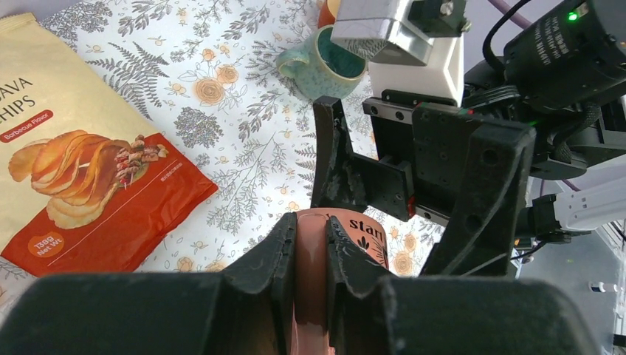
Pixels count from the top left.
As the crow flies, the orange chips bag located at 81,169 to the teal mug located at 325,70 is 32 cm.
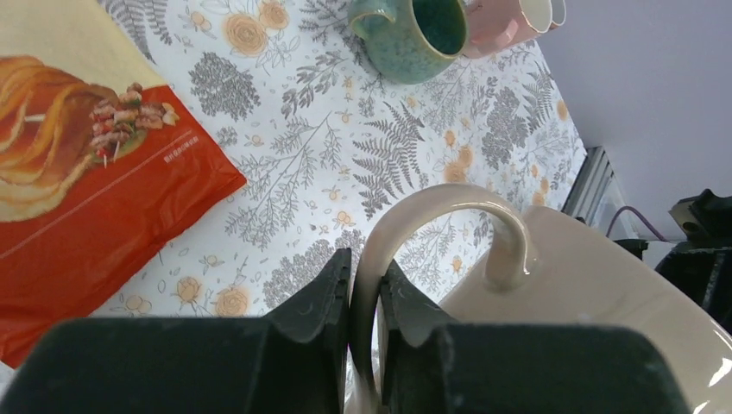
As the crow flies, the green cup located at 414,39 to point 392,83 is 9 cm.
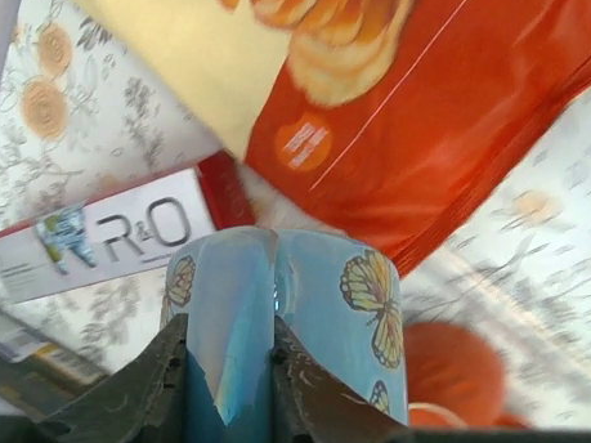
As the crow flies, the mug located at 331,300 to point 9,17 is 30 cm.
